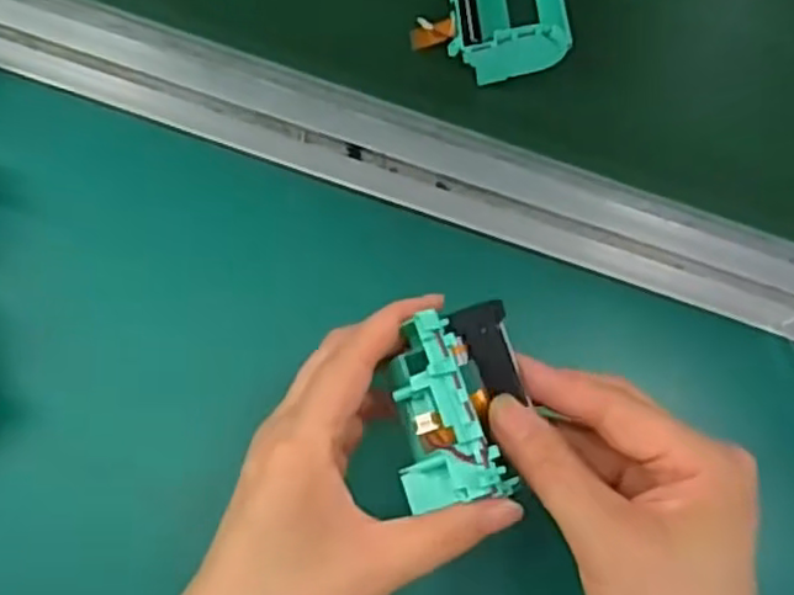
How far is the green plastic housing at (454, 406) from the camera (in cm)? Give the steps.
Opposite edges: (435, 309), (454, 506)
True size ≈ 7.2 cm
Size in pixels = √((454 − 435)² + (506 − 309)²) = 198 px
Focal length ≈ 830 px
Distance = focal length × true size ÷ size in pixels = 830 × 7.2 ÷ 198 = 30.2 cm
